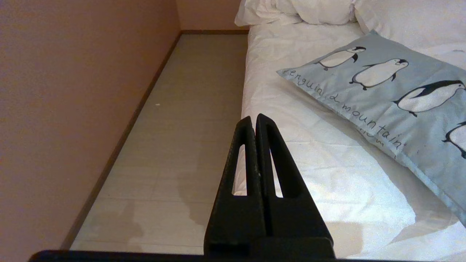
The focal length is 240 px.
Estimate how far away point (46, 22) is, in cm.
83.1
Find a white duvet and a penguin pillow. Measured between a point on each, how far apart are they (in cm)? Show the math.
White duvet: at (390, 222), depth ≈ 47.8 cm
Penguin pillow: at (389, 87), depth ≈ 52.5 cm
Offset in the image plane ≈ 28.3 cm
Depth offset = 52.5 - 47.8 = 4.7 cm
Total distance = √(offset in the image plane² + depth offset²) = √(28.3² + 4.7²) = 28.7 cm
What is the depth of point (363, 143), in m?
0.572
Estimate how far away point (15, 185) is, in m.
0.734
